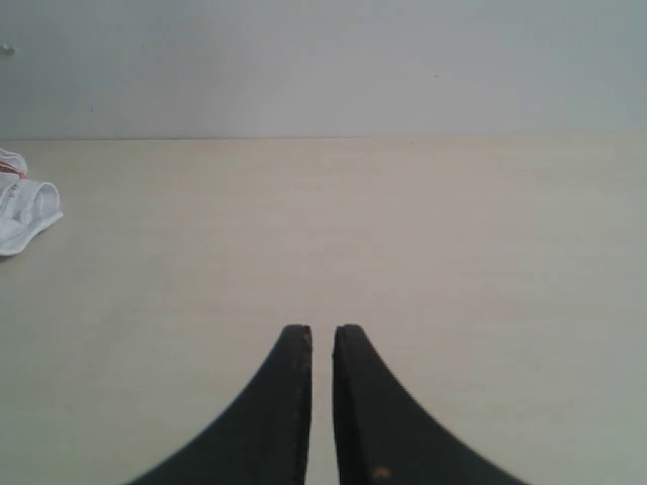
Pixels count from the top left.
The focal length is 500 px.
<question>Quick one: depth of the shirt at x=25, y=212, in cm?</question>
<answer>Roughly 49.3cm</answer>
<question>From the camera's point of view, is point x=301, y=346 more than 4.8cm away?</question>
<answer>Yes</answer>
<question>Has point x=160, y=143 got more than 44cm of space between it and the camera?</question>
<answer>Yes</answer>
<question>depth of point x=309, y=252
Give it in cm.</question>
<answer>Roughly 45.9cm</answer>
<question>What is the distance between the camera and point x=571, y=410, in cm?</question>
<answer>Roughly 31.5cm</answer>
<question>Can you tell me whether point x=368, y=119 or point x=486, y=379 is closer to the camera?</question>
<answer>Point x=486, y=379</answer>
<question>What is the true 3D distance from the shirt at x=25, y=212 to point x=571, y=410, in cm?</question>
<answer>Roughly 49.8cm</answer>
